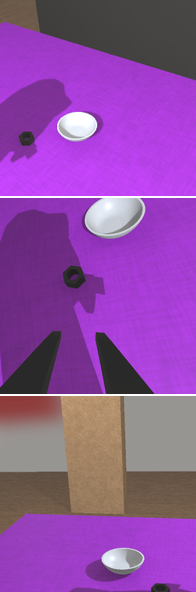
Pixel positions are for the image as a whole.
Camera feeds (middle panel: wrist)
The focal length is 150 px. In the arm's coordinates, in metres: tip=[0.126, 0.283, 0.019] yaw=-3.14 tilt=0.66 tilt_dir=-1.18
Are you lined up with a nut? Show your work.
Nut: pixel (72, 272)
Spot straight below the gripper: (87, 340)
Error right in the picture: about -0.020 m
Error up in the picture: about 0.088 m
Picture right, in the arm's axes = (cos(yaw), sin(yaw)) = (cos(-3.14), sin(-3.14)) = (-1.000, -0.002)
Picture up, in the arm's axes = (-sin(yaw), cos(yaw)) = (0.002, -1.000)
Move = error right * picture right + error up * picture up = -0.020 * (-1.000, -0.002) + 0.088 * (0.002, -1.000) = (0.020, -0.088) m
Target = tip + move = (0.126, 0.283) + (0.020, -0.088) = (0.146, 0.195) m
Length of the move = sqrt(0.020^2 + (-0.088)^2) = 0.090 m
Lined up (within 0.02 m)? 0.090 >= 0.02, so no
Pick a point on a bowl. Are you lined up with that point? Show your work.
Bowl: pixel (114, 216)
Spot straight below the gripper: (87, 340)
Error right in the picture: about 0.041 m
Error up in the picture: about 0.179 m
Picture right, in the arm's axes = (cos(yaw), sin(yaw)) = (cos(-3.14), sin(-3.14)) = (-1.000, -0.002)
Picture up, in the arm's axes = (-sin(yaw), cos(yaw)) = (0.002, -1.000)
Move = error right * picture right + error up * picture up = 0.041 * (-1.000, -0.002) + 0.179 * (0.002, -1.000) = (-0.041, -0.179) m
Target = tip + move = (0.126, 0.283) + (-0.041, -0.179) = (0.085, 0.104) m
Length of the move = sqrt((-0.041)^2 + (-0.179)^2) = 0.184 m
Lined up (within 0.02 m)? 0.184 >= 0.02, so no
